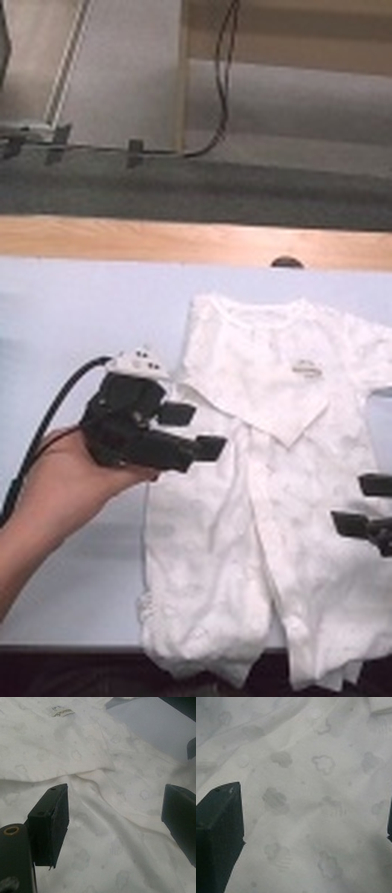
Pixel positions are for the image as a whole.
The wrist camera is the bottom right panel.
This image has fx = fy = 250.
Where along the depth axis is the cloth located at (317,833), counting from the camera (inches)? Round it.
6 in

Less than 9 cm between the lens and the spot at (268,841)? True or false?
false

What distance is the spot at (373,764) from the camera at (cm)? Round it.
16 cm

